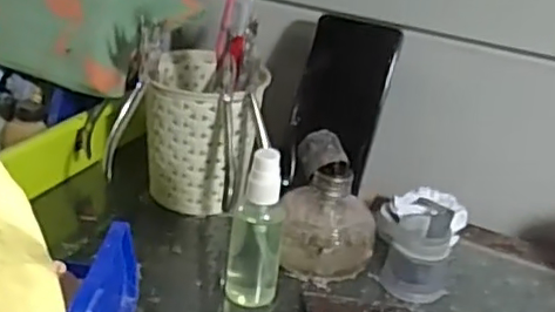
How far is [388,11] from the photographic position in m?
0.920

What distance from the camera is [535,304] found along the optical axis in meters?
0.521

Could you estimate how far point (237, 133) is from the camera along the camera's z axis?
0.556 metres

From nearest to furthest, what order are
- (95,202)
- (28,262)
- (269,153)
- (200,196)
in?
(28,262), (269,153), (200,196), (95,202)

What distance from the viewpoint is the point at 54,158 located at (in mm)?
573

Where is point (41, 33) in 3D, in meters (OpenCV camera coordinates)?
(-0.190, -0.099, 0.565)

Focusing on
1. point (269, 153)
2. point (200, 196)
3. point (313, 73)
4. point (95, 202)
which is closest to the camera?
point (269, 153)

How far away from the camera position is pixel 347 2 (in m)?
0.931

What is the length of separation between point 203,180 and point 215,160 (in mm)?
20

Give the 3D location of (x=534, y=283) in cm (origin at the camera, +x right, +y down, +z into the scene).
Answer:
(19.2, 9.6, 54.5)

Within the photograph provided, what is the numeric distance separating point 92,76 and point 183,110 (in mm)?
82

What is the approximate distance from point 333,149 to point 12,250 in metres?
0.300

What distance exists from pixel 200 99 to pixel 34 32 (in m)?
0.154

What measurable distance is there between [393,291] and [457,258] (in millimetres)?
77

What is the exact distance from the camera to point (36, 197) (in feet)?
1.869

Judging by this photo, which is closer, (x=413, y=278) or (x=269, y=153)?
(x=269, y=153)

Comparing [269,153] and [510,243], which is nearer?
[269,153]

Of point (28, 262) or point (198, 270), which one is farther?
point (198, 270)

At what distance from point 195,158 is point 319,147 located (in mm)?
101

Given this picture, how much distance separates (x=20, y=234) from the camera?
24.8 cm

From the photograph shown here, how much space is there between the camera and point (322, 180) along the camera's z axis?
50.8cm

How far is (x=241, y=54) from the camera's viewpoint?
52.7 cm

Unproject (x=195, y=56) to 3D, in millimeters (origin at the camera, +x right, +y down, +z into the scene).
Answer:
(-70, -84, 608)
